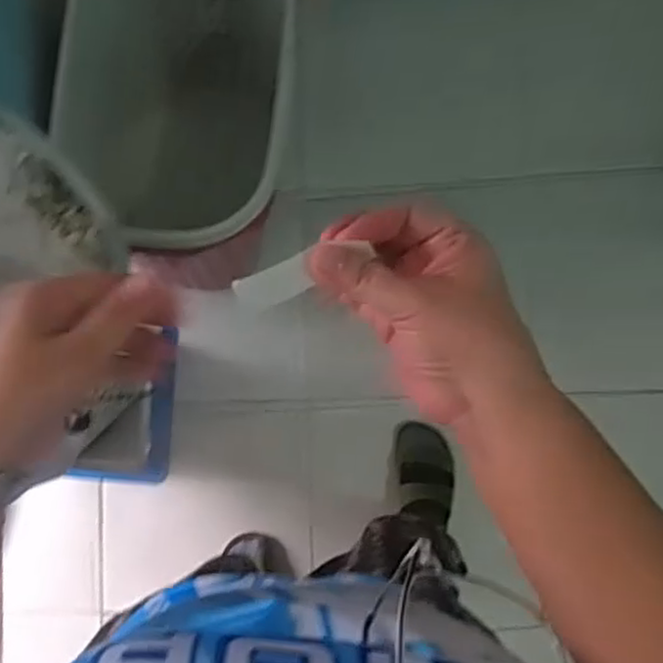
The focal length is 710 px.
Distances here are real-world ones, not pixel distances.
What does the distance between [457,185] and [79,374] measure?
4.638 feet

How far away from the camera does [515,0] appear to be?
153.6 cm

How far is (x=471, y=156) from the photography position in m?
1.631

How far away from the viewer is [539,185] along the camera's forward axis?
1.593m

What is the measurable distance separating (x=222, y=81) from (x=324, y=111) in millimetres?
520

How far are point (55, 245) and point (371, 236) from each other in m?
0.310

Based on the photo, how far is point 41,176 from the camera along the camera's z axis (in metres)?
0.638

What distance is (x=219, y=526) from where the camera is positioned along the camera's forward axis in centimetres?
131.3

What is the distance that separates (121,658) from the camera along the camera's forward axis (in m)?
0.241

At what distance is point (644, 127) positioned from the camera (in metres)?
1.467

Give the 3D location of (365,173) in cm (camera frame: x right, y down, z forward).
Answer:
(5.5, -34.8, 170.1)

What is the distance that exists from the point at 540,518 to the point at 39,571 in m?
1.123

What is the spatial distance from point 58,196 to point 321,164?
110.4 centimetres

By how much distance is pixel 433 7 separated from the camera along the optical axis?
62.55 inches

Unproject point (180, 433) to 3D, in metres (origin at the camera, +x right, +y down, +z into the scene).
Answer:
(-0.294, 0.197, 1.302)

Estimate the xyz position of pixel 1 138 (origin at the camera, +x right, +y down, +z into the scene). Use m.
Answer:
(-0.289, -0.167, 0.590)

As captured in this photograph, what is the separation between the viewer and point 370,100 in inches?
65.68

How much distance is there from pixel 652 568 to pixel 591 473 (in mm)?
49
